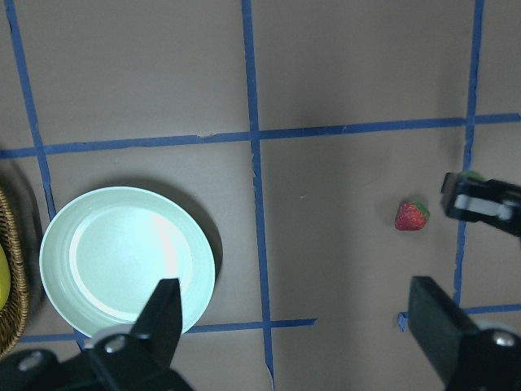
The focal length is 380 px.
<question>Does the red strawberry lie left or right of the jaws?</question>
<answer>The answer is right.</answer>
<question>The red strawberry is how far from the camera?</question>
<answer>41.4 cm or so.</answer>
